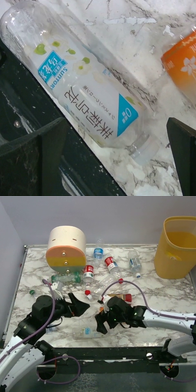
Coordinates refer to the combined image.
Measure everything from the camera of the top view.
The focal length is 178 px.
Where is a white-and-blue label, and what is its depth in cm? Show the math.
Location: (88, 102)
Edges: (64, 107), (104, 68)
Apparent size = √((104 - 64)² + (107 - 68)²) = 56 px
Real size ≈ 5.7 cm
Distance from the camera = focal length · real size / apparent size = 178 · 5.7 / 56 = 18.1 cm
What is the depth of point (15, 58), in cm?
26.6
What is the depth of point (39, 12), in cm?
18.0
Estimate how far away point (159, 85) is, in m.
0.202
